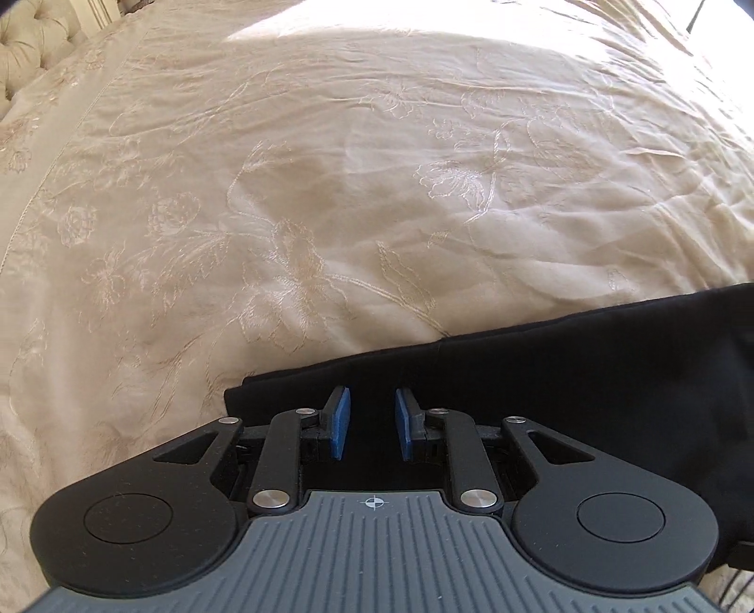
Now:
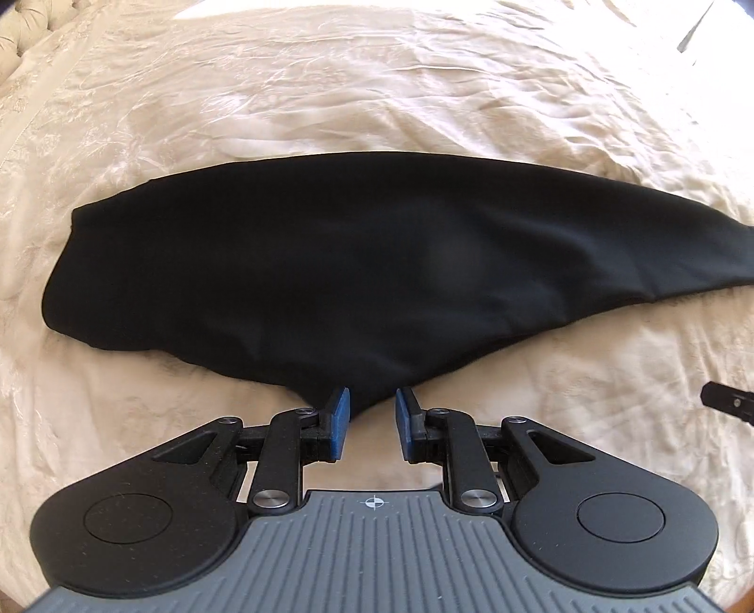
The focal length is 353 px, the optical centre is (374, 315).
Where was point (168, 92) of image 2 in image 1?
[311, 145]
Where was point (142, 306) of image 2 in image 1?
hidden
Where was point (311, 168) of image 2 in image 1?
[661, 323]
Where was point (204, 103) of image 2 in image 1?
[416, 178]
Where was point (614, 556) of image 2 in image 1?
on the gripper
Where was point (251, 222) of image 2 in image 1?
[634, 412]
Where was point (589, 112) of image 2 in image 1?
[743, 193]
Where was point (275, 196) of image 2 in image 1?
[645, 369]
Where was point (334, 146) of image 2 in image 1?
[647, 279]
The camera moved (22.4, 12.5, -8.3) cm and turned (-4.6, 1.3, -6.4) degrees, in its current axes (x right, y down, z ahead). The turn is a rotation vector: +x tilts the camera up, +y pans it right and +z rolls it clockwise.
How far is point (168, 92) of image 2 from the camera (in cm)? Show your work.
Same point in image 1: (311, 145)
Lens distortion: too large to triangulate
Depth by eye ≈ 32.4 cm
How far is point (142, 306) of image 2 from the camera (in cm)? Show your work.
Same point in image 1: hidden, so can't triangulate
Depth by eye ≈ 22.2 cm
